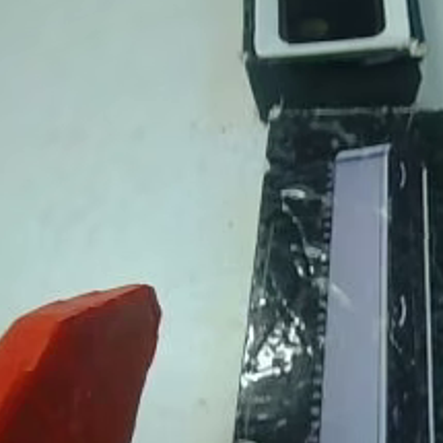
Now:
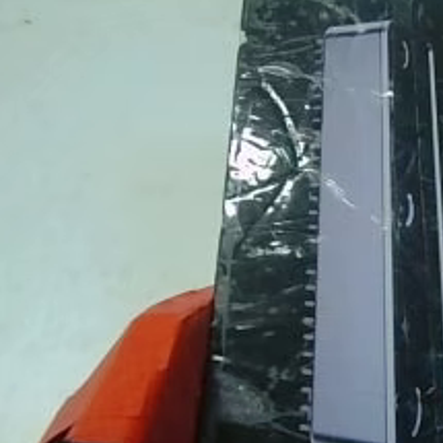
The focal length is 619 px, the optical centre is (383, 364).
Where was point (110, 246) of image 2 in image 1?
[135, 62]
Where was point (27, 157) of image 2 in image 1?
[53, 9]
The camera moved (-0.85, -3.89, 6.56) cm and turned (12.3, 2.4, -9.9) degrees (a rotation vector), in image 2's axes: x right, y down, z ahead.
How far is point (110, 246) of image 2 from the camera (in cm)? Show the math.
In image 1: (135, 62)
Lens distortion: small
With the camera's turn undone = (135, 62) rotated by (-12.3, -2.4, 9.9) degrees = (168, 173)
Disparity in y = 173 − 246 = -73 px
Pixels from centre = 173 − 364 = -191 px
Depth = (focal length × move down − pixels from centre × move ahead) ÷ disparity = (619 × (-3.89) − (-191) × 6.56) ÷ (-73) = (-2407.91 − (-1252.96)) ÷ (-73) = -1154.95 ÷ (-73) = 15.8 cm
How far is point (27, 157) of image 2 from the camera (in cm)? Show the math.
In image 1: (53, 9)
Lens distortion: small
With the camera's turn undone = (53, 9) rotated by (-12.3, -2.4, 9.9) degrees = (105, 115)
Disparity in x = 105 − 27 = 78 px
Pixels from centre = 105 − 383 = -278 px
Depth = (focal length × move right − pixels from centre × move ahead) ÷ disparity = (619 × (-0.85) − (-278) × 6.56) ÷ 78 = (-526.15 − (-1823.68)) ÷ 78 = 1297.53 ÷ 78 = 16.6 cm
